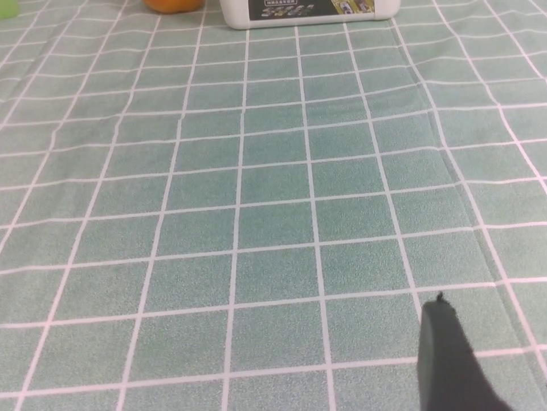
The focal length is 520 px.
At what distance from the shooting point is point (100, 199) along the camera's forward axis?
290mm

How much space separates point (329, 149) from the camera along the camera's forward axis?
1.000 feet

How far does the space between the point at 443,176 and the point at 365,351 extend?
0.118 metres

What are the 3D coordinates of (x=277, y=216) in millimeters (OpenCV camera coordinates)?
(2, 5, 264)

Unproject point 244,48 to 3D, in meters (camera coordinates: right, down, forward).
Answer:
(-0.024, -0.126, 0.419)

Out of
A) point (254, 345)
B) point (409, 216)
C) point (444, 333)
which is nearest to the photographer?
point (444, 333)

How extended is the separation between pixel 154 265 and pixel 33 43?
31.8 cm

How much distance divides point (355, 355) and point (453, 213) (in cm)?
9.5

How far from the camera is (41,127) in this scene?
356 millimetres

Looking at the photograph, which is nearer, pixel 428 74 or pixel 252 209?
pixel 252 209

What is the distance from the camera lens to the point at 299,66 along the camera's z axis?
15.21 inches

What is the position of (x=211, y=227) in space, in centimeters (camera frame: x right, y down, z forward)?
(-3.2, 1.1, 26.3)

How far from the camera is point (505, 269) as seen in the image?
0.734ft

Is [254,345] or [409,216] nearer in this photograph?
[254,345]

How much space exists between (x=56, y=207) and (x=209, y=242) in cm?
9.5

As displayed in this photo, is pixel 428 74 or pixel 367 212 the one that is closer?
pixel 367 212

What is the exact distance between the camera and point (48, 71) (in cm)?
42.1

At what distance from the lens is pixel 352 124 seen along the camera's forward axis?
32.2cm

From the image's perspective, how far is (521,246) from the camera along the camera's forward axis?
9.16 inches

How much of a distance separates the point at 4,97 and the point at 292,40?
0.734 feet

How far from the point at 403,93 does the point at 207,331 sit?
0.700ft

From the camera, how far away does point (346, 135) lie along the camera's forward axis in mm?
313

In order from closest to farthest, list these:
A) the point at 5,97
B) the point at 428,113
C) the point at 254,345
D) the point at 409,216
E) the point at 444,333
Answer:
the point at 444,333
the point at 254,345
the point at 409,216
the point at 428,113
the point at 5,97
